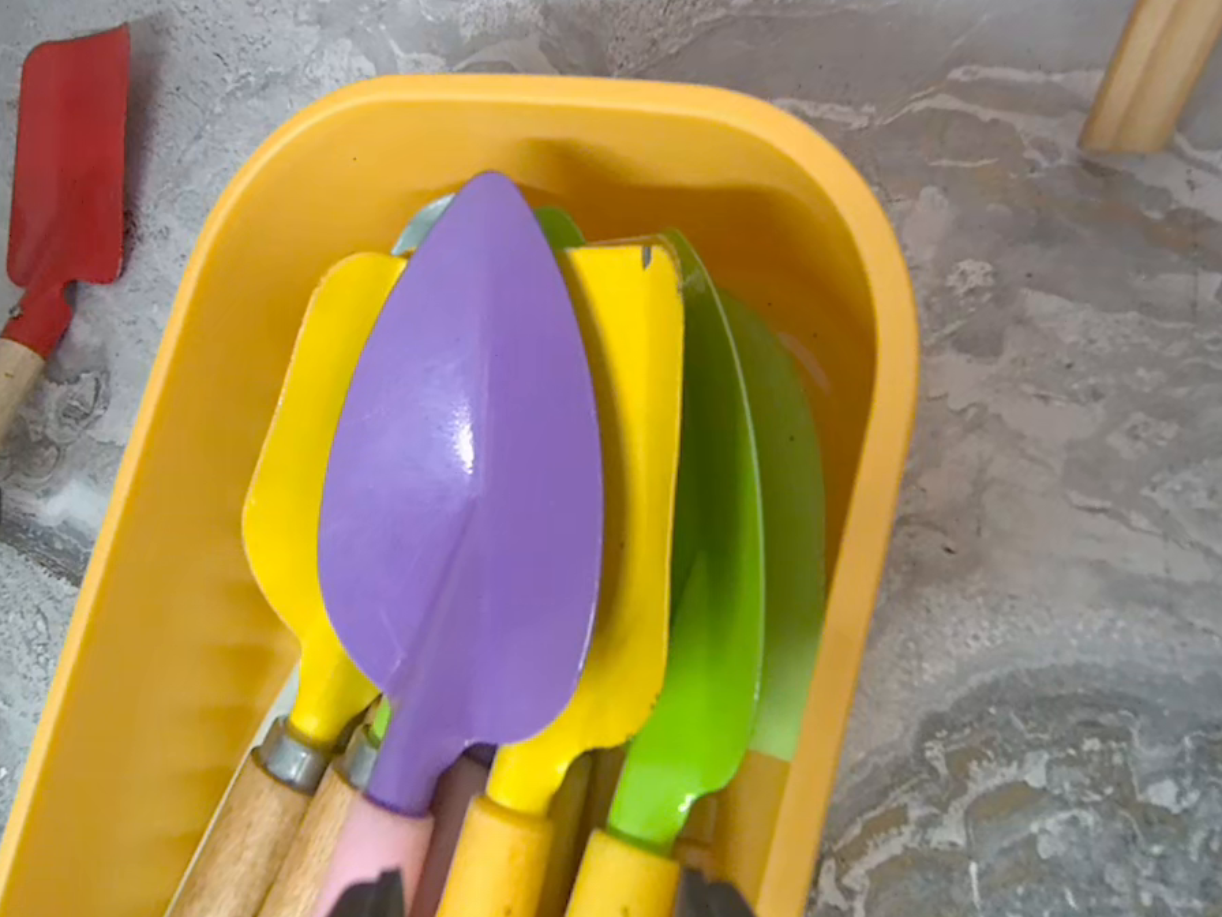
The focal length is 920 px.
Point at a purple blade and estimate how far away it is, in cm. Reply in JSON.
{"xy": [457, 524], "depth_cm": 17.6}
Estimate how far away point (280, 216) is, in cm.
22.2
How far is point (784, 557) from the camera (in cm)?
16.4
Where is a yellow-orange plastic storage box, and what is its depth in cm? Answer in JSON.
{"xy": [640, 154], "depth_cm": 18.2}
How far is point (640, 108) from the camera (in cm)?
16.9
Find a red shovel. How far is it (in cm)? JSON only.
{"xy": [67, 199], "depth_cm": 34.3}
